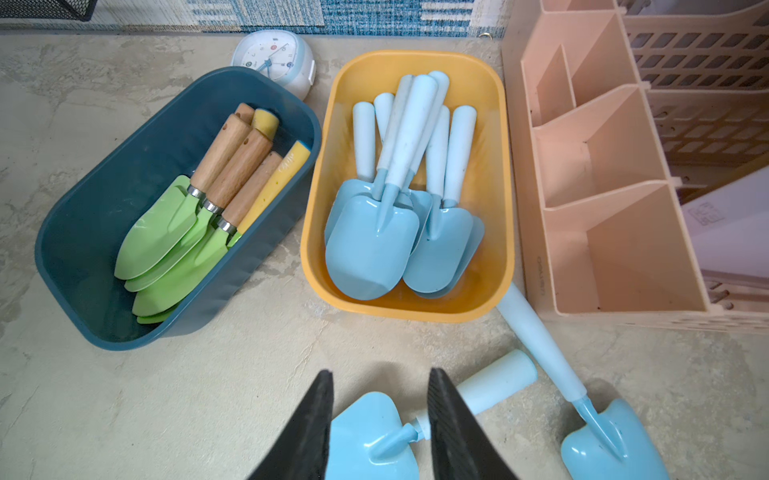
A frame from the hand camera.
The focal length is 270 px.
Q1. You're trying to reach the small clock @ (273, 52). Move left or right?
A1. left

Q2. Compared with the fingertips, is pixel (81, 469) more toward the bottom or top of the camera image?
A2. bottom

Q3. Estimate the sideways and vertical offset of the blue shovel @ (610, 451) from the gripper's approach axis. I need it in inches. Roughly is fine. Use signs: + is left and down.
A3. -7, +5

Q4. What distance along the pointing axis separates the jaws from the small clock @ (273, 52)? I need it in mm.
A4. 333

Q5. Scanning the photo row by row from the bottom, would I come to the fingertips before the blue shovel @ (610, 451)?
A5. no

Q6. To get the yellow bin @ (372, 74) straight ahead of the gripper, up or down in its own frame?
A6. up

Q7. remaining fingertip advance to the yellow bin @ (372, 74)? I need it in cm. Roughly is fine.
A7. 27

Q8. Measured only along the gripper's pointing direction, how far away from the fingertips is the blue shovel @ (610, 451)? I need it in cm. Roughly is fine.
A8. 5

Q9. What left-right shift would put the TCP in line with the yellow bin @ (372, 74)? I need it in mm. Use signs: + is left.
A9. +11

